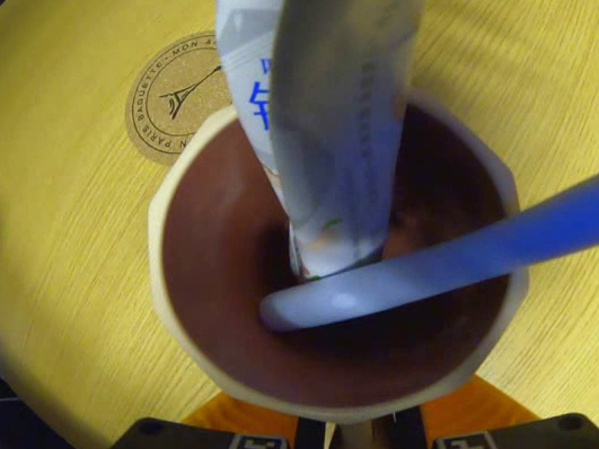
camera to the spot at pixel 205,308 longer than camera to the spot at pixel 597,17? nope
camera to the spot at pixel 116,139 longer than camera to the cup at 164,243? yep
camera to the spot at pixel 496,375 longer than camera to the coaster at 177,97? nope
camera to the spot at pixel 263,358 longer than camera to the spot at pixel 107,176? nope
Using depth, how far is the cup at 164,243 from the coaster at 177,97? approximately 15 centimeters
